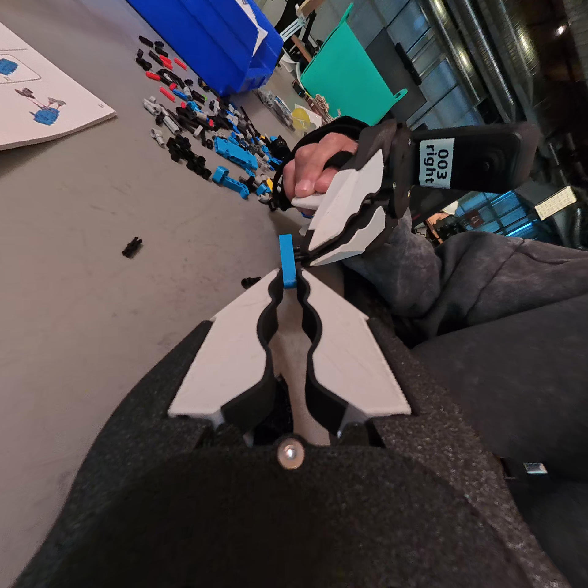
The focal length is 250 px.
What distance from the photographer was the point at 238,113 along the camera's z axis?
1.275 ft

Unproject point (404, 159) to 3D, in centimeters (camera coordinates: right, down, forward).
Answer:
(9.3, -11.3, 20.8)

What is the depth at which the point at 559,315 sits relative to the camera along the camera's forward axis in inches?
11.14

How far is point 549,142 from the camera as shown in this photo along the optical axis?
4.23 metres

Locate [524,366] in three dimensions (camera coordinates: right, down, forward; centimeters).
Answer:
(25.6, 8.1, 27.4)

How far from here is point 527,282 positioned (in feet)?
1.06

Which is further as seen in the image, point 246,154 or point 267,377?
point 246,154

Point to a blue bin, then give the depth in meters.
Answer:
[206,41], 0.338 meters

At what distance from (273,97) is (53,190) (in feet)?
1.91

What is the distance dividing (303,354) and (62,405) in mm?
164

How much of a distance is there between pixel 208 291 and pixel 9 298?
0.328 feet

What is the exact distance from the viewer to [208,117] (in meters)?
0.32

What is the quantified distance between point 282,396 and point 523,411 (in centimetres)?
25.6

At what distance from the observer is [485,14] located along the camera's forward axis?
358.1 cm

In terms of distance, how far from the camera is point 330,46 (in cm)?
103.8

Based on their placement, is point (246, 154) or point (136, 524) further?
point (246, 154)

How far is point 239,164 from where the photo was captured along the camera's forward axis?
1.060 feet

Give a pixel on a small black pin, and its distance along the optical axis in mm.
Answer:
(297,251), 158 mm

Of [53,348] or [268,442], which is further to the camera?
[268,442]

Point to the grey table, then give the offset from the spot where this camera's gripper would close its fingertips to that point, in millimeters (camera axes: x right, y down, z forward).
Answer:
(95, 286), offset (-110, 10, -16)
